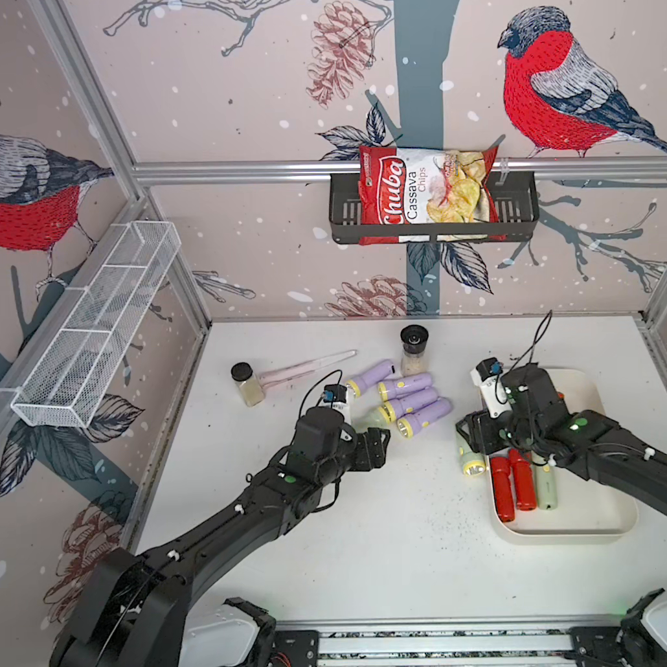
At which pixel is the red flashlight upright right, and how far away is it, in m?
(500, 468), 0.918 m
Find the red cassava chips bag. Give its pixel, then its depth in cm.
(397, 185), 88.6 cm
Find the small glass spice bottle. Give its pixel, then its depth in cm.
(242, 373), 100.0 cm
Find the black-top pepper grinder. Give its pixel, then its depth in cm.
(414, 337), 103.8 cm
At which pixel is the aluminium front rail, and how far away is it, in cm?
(513, 658), 75.7 cm
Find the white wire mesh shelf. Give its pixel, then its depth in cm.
(65, 389), 70.7 cm
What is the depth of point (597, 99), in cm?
87.9
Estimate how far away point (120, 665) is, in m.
0.407
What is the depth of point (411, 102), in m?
0.886
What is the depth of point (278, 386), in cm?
109.9
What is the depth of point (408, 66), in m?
0.845
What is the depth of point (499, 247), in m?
1.132
